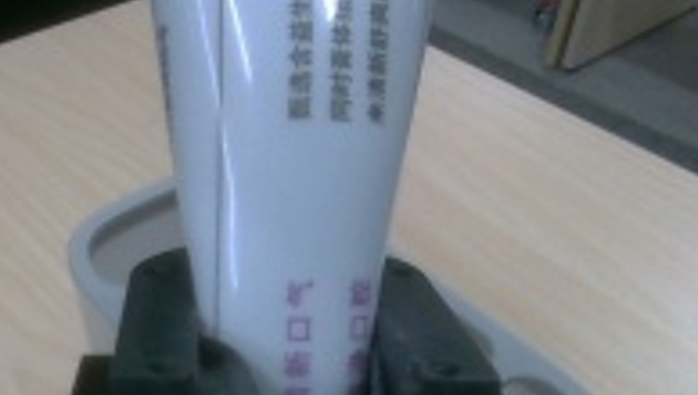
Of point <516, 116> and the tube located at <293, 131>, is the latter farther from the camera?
No

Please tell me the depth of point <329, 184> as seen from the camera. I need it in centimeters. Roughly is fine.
8 cm

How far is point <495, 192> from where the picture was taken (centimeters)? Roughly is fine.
44 cm

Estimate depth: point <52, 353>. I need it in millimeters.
323 mm

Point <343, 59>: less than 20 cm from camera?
Yes

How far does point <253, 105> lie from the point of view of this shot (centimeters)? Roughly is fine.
8 cm

